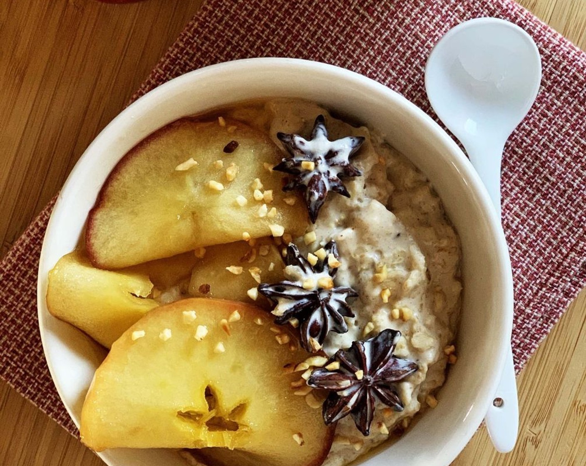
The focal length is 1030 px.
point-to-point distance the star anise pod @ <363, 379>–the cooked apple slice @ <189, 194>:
3 inches
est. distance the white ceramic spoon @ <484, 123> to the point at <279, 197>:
3 inches
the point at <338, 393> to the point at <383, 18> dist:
5 inches
